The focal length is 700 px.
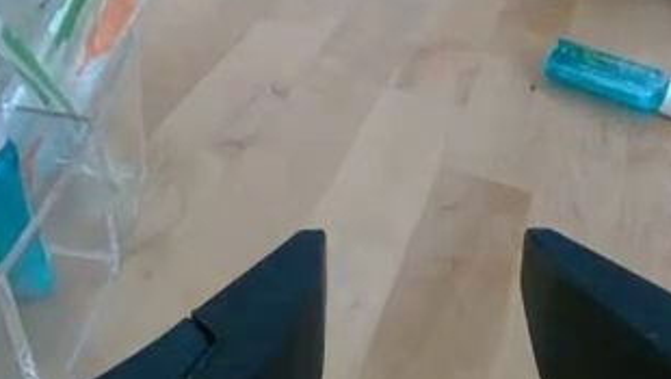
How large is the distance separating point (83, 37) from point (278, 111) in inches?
5.15

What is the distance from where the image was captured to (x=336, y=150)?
0.36 m

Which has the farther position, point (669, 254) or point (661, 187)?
point (661, 187)

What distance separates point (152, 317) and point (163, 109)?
0.423ft

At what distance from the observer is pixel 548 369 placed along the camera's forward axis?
3.80 inches

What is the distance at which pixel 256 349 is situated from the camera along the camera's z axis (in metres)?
0.07

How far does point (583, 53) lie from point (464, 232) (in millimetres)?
156

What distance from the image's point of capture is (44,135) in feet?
0.82

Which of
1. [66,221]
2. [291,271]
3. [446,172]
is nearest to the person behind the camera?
[291,271]

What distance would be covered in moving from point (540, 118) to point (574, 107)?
2.8cm

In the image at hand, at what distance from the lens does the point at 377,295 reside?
29.9 centimetres

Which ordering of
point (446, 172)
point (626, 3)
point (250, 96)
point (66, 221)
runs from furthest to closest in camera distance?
point (626, 3), point (250, 96), point (446, 172), point (66, 221)

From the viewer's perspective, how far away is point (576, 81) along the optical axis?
16.02 inches

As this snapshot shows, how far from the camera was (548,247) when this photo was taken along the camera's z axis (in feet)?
0.32

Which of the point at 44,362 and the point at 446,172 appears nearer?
the point at 44,362

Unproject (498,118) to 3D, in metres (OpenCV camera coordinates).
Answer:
(0.092, -0.040, 0.391)

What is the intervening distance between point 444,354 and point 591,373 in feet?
0.67

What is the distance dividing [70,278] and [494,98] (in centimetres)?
24.6

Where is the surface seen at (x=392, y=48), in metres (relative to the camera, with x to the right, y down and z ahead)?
(0.036, -0.088, 0.431)

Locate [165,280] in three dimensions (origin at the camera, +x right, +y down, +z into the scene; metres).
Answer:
(-0.070, 0.037, 0.296)

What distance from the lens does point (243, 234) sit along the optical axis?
0.32 metres

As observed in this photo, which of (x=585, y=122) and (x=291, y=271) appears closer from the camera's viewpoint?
(x=291, y=271)

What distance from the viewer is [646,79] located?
397 mm
